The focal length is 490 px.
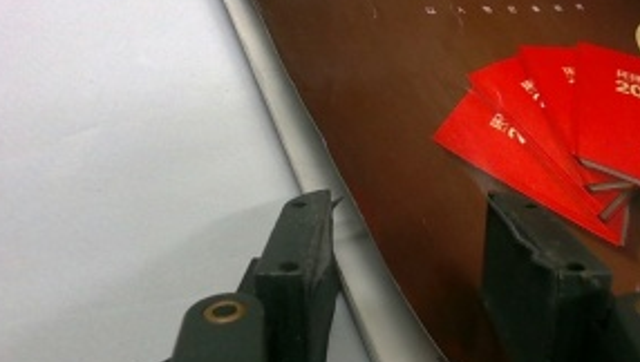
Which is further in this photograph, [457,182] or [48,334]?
[457,182]

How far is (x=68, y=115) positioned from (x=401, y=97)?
0.087 metres

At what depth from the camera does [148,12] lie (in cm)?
14.7

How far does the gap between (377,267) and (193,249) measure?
0.042m

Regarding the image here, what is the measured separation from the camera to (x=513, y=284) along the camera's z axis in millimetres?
81

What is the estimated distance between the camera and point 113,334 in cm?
9.7

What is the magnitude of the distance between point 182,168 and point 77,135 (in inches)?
0.98

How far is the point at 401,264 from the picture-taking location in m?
0.113

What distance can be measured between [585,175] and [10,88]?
157 millimetres

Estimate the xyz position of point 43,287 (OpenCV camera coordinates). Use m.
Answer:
(-0.053, 0.021, 0.100)

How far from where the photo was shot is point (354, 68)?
0.477ft

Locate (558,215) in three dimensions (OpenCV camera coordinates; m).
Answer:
(0.068, 0.010, 0.132)

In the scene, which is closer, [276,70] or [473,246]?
[473,246]

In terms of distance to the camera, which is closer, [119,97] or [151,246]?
[151,246]

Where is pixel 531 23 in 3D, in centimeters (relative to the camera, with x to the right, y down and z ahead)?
(8.2, -6.1, 18.1)

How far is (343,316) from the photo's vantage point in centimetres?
10.8

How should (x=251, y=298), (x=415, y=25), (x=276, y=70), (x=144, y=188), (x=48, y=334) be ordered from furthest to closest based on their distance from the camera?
(x=415, y=25) > (x=276, y=70) > (x=144, y=188) > (x=48, y=334) > (x=251, y=298)

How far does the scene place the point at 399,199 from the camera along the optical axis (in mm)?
123

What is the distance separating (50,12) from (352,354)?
120mm

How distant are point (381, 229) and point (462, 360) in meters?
0.039

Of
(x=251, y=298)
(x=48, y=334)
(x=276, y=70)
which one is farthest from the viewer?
(x=276, y=70)

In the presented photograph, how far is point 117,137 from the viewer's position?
122 mm

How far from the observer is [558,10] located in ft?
0.627
